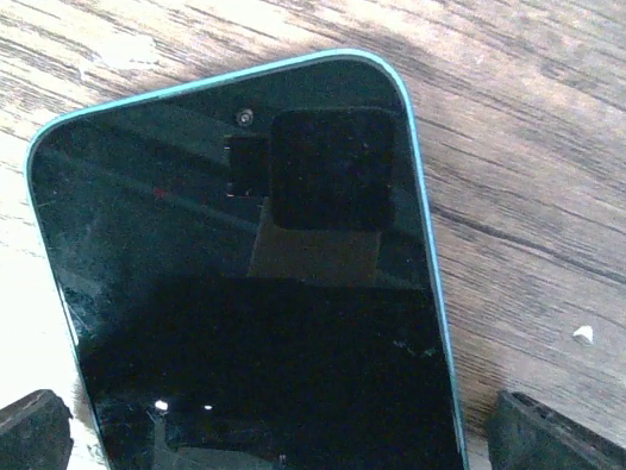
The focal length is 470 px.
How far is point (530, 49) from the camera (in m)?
0.086
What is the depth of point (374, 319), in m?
0.092
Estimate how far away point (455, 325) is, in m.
0.094
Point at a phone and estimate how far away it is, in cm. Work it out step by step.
Position in the image: (235, 223)
Opposite edges: (74, 345), (441, 287)
Size in the image = √((441 − 74)² + (345 − 287)²) = 372 px
Physical size ≈ 7.6 cm
Distance from the camera = focal length × physical size / size in the image = 470 × 7.6 / 372 = 9.6 cm
